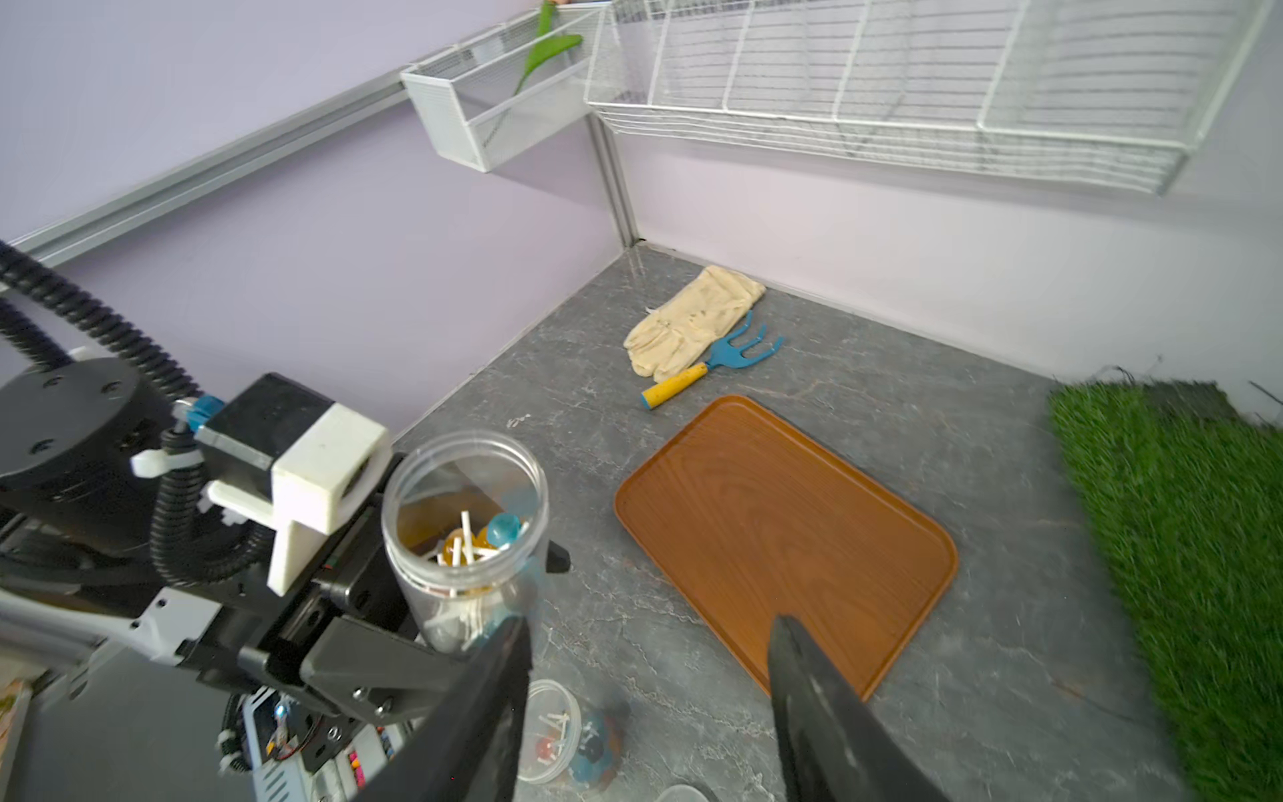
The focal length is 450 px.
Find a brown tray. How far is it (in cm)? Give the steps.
Location: (772, 532)
Edge pixels: (715, 633), (839, 458)
Apparent span = sqrt((839 - 715)^2 + (633 - 458)^2) = 214 px
Physical span ≈ 22.3 cm
Distance = focal length * physical span / apparent span = 450 * 22.3 / 214 = 46.9 cm
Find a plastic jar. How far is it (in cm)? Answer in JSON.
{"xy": [470, 472], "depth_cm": 17.2}
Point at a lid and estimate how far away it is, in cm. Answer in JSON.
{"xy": [550, 730], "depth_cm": 31.2}
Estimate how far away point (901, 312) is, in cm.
61.3
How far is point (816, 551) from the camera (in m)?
0.452
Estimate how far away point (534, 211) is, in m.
0.810
